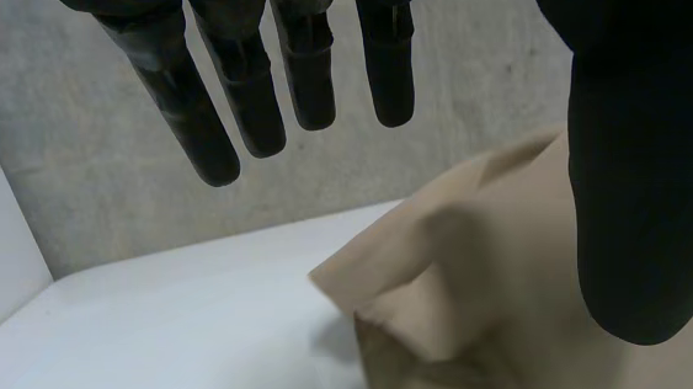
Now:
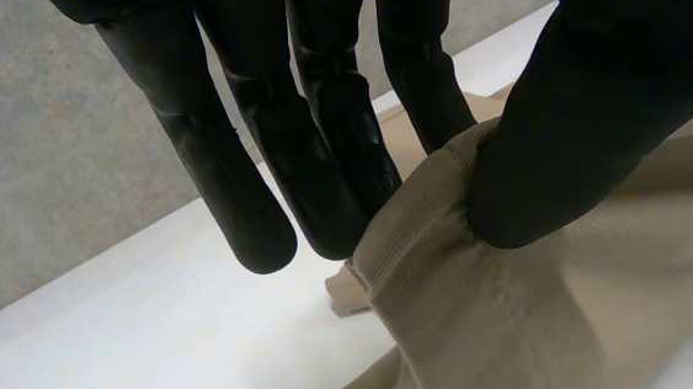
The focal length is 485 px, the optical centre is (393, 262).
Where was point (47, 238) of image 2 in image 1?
[161, 215]
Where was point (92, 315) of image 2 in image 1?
[175, 300]
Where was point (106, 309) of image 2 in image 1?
[189, 299]
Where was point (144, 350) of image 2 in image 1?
[212, 353]
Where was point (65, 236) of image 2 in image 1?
[177, 219]
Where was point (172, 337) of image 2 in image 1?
[241, 350]
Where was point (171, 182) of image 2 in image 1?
[284, 199]
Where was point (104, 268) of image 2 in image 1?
[198, 259]
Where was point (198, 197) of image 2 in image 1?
[302, 220]
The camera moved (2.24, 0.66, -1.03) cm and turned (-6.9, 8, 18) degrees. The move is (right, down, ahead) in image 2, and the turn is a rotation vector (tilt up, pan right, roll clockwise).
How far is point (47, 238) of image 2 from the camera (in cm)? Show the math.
Match in image 1: (161, 215)
Lens distortion: small
Without the rotation = (161, 215) rotated by (6.9, -8, -18) degrees = (56, 243)
Disparity in x = 56 - 47 = 9 px, too small to triangulate
Estimated depth: about 60.3 cm
